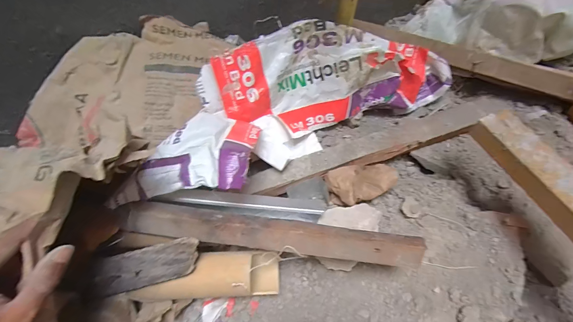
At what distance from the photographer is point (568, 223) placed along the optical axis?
350 mm

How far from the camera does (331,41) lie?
0.57 metres

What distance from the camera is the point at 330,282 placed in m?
0.47

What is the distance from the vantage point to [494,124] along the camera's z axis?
0.42 meters

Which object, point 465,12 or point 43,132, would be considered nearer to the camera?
point 43,132

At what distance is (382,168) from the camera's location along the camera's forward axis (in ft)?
1.69

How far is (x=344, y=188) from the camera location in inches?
19.95

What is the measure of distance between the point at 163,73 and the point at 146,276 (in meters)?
0.38

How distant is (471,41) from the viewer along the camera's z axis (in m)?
0.66

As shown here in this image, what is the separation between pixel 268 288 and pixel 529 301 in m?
0.45

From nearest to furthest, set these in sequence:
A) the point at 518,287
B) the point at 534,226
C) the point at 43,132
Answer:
the point at 518,287, the point at 534,226, the point at 43,132

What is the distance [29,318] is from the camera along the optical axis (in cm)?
23.0

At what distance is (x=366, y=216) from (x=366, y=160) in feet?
0.46

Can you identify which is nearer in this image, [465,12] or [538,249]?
[538,249]

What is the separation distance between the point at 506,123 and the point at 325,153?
299mm

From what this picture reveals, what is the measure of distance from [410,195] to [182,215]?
416 millimetres

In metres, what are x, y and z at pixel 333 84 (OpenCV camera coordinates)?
(0.106, -0.174, 0.609)

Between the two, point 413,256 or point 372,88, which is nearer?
point 413,256

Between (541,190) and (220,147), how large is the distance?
0.46 metres

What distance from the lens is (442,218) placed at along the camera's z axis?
19.05 inches

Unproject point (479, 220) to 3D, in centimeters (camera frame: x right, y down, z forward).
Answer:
(33.9, 10.5, 47.0)

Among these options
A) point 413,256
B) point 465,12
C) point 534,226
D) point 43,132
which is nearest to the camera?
point 413,256

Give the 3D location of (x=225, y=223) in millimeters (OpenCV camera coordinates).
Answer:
(-89, 91, 388)
